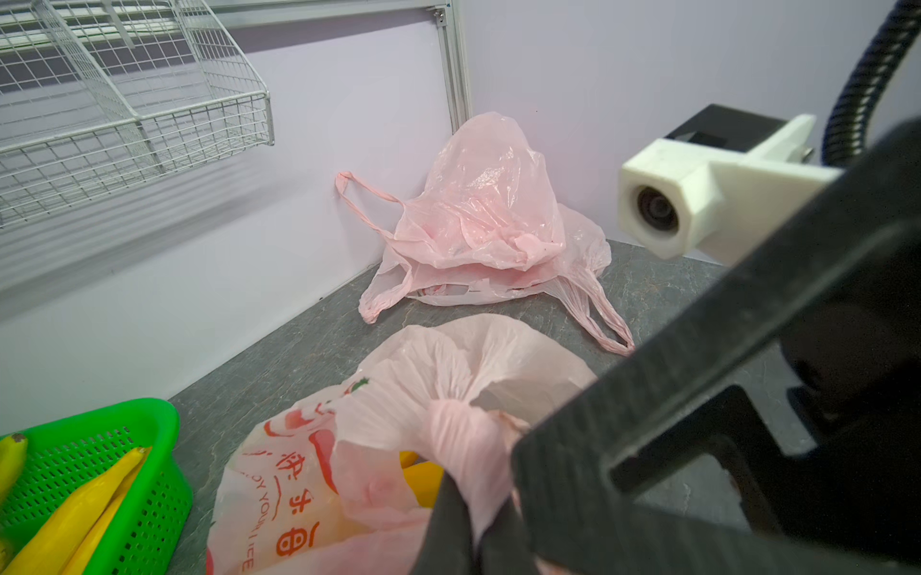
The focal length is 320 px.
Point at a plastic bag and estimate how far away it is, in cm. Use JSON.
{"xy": [535, 248], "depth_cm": 46.1}
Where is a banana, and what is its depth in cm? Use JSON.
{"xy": [81, 504], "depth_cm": 27.0}
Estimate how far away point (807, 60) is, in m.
0.397
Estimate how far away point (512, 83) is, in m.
0.646
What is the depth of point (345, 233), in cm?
61.1
